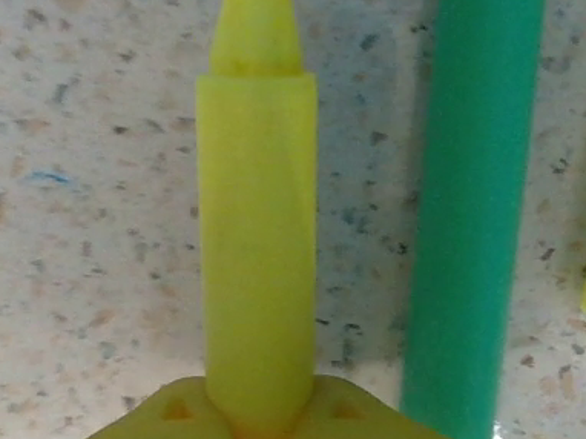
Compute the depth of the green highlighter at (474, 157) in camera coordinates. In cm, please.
Approximately 8.6 centimeters.

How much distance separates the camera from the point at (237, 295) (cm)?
Approximately 7.3 centimeters.

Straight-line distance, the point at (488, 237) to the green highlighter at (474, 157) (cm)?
Approximately 1.2 centimeters.

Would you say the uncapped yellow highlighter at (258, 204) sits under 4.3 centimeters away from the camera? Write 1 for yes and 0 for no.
0

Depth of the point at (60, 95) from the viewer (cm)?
Approximately 9.8 centimeters.

